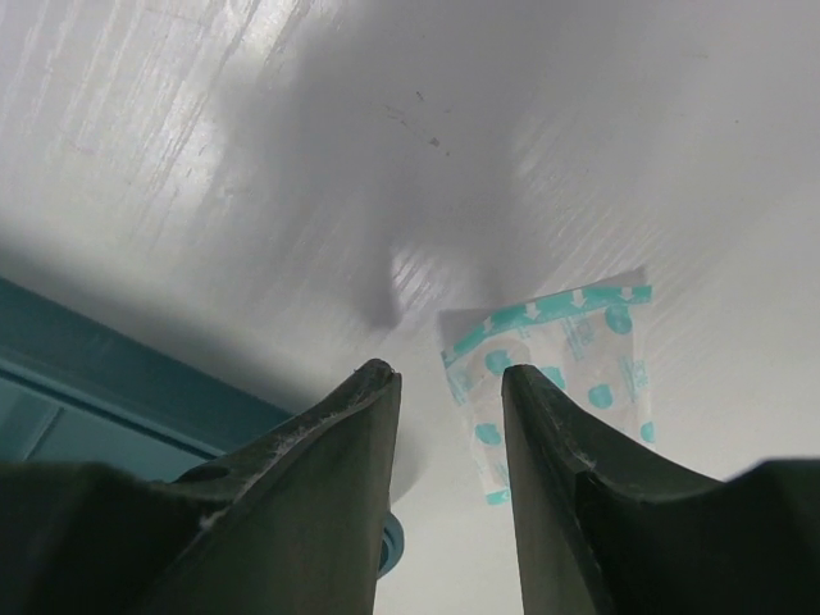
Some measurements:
teleop check: sideways distance from claw to the teal-printed plaster packet? Give it in millimetres.
Answer:
36 right
What forward advance puts the fingertips level with the teal-printed plaster packet? Give it in millimetres. Just the number.
Answer:
20
